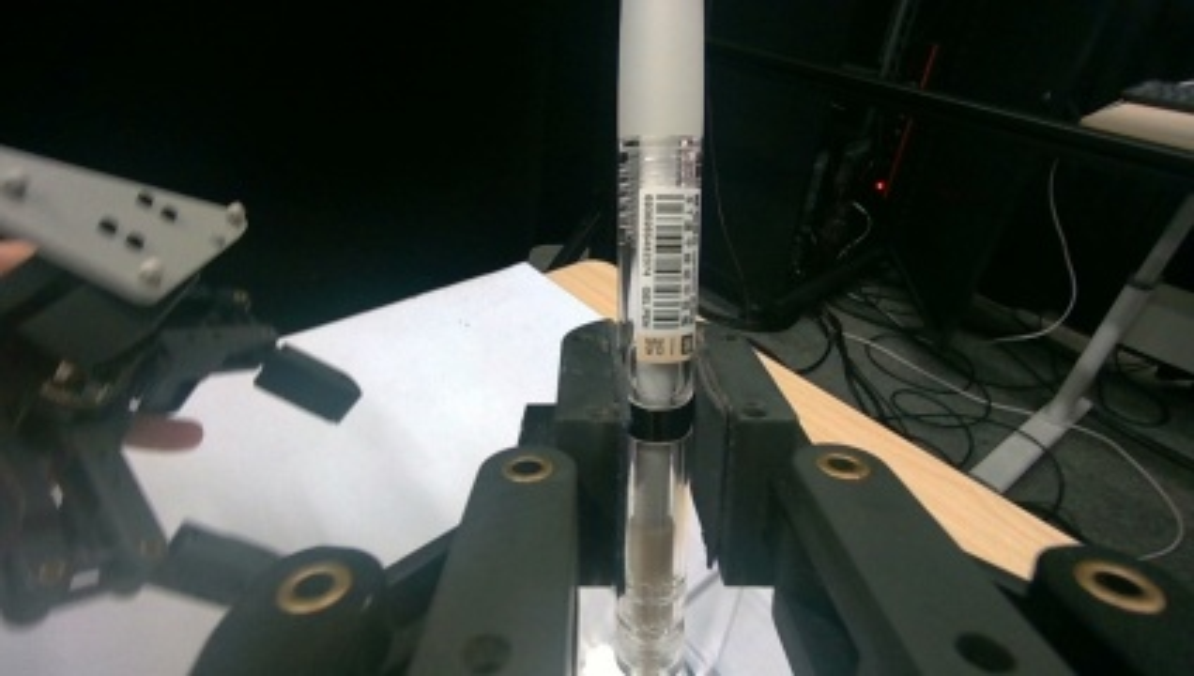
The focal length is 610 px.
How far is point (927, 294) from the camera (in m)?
1.572
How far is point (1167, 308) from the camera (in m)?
1.283
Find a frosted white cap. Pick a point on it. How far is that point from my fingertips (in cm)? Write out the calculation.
Where the fingertips would meet: pixel (643, 384), depth ≈ 11.2 cm
Frosted white cap: pixel (660, 43), depth ≈ 8.0 cm
Ahead = object depth - fingertip depth = 8.0 - 11.2 = -3.2 cm
Right of the fingertips ≈ 0.0 cm
Down from the fingertips ≈ -4.7 cm
Total distance = √(ahead² + right² + down²) = √((-3.2)² + 0.0² + (-4.7)²) = 5.7 cm
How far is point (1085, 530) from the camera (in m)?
1.160
